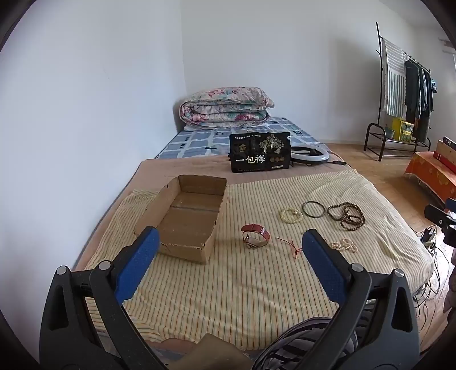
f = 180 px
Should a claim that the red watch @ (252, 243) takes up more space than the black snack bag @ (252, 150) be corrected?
yes
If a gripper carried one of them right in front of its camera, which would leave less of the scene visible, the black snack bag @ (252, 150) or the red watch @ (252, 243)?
the black snack bag
